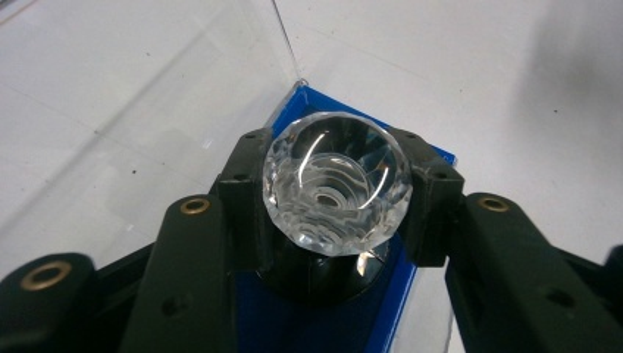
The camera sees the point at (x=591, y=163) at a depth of 0.176 metres.
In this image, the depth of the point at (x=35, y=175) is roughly 0.143 metres.
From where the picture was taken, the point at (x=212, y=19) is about 0.194 metres away.
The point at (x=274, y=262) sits 0.100 metres from the camera.
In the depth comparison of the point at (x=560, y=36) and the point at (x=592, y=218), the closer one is the point at (x=592, y=218).
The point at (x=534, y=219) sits 0.159 metres from the camera.
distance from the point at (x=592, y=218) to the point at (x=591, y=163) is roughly 0.034 metres
